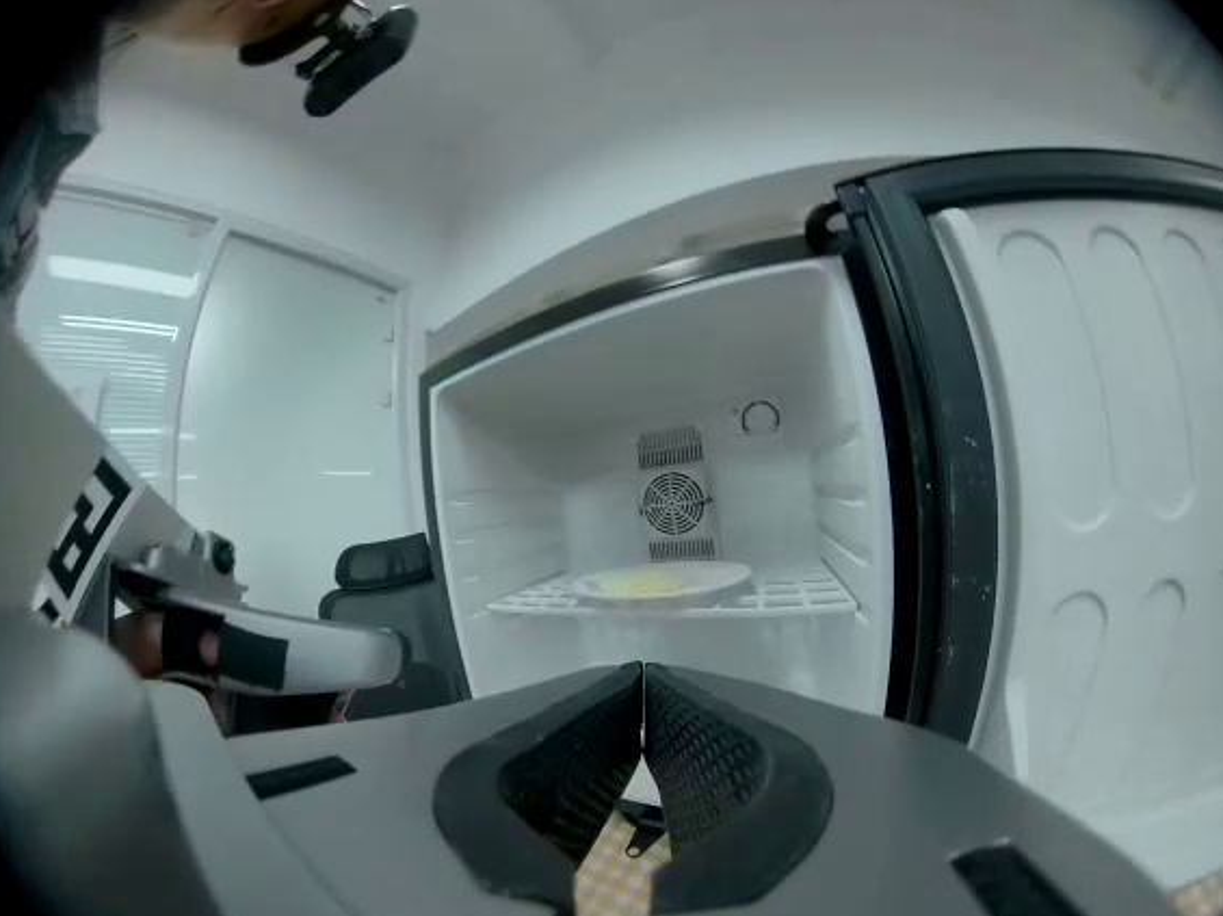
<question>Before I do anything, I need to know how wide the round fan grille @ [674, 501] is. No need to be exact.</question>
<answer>8 centimeters</answer>
